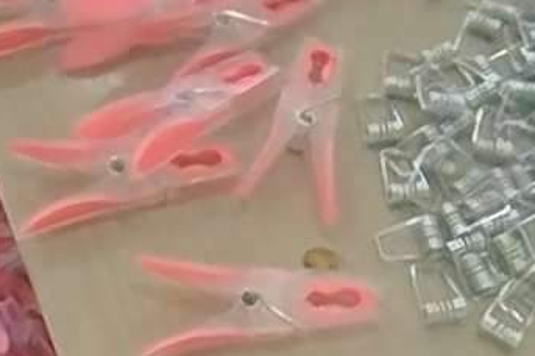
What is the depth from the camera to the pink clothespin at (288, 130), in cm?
34.5
